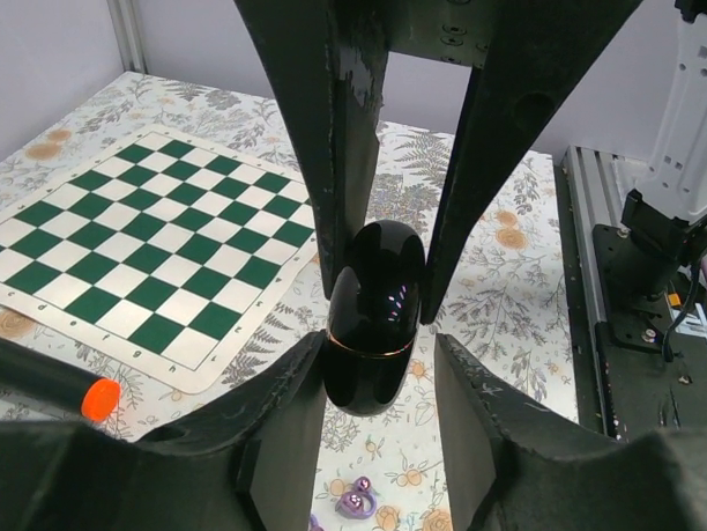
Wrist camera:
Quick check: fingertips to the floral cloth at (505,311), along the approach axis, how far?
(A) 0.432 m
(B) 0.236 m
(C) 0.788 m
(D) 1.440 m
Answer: B
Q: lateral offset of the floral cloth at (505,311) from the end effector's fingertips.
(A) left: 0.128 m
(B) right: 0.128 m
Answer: B
